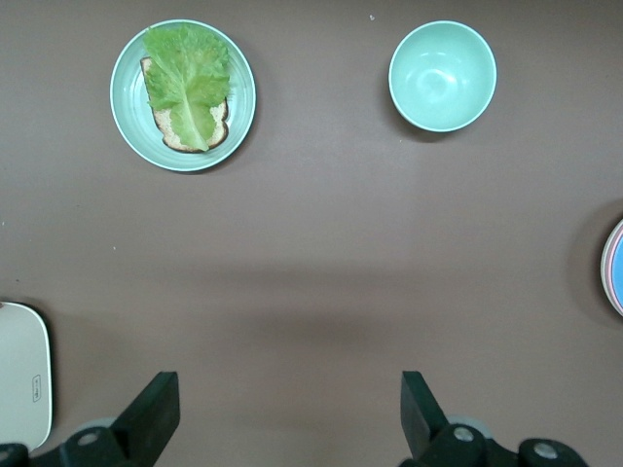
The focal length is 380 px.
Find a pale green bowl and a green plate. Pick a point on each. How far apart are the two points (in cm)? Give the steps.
Pale green bowl: pixel (442, 76), depth ≈ 51.0 cm
Green plate: pixel (131, 96), depth ≈ 51.7 cm
Offset in the image plane ≈ 42.7 cm
Depth offset = 51.7 - 51.0 = 0.7 cm
Distance = √(offset in the image plane² + depth offset²) = √(42.7² + 0.7²) = 42.7 cm
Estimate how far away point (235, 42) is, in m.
0.520
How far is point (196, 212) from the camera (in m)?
0.548
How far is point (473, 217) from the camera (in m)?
0.539
